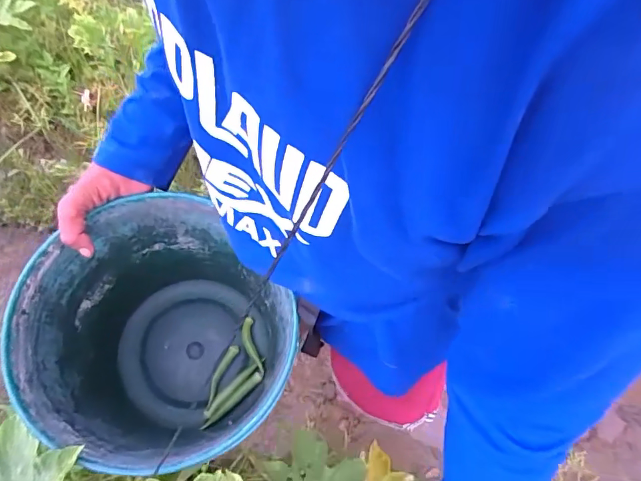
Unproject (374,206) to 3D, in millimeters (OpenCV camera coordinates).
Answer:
(27, -17, 223)

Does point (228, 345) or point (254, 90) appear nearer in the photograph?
point (254, 90)

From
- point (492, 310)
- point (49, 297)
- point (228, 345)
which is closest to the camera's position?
point (492, 310)

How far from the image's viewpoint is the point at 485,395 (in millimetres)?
338

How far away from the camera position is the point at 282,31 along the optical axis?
193 millimetres

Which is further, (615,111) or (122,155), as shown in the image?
(122,155)

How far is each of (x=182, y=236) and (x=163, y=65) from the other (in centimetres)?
23.4

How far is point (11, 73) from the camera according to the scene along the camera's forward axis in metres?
1.403

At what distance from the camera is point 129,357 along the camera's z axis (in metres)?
0.711

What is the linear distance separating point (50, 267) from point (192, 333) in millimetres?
304

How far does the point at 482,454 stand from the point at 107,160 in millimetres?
470

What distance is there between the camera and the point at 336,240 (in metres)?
0.289

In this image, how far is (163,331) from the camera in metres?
0.746

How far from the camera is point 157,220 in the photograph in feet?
1.826

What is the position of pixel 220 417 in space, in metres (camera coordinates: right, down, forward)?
(-0.158, 0.281, 0.705)

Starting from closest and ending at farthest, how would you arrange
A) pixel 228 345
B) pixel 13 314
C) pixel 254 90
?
pixel 254 90 < pixel 13 314 < pixel 228 345

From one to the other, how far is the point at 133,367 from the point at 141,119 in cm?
42.2

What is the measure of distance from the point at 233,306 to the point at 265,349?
0.306 feet

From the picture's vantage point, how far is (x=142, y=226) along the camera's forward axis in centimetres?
56.5

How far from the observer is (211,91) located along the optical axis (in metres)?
0.271

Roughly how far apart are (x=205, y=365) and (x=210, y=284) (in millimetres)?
137

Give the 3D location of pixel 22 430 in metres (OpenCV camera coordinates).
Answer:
(-0.281, 0.179, 0.419)
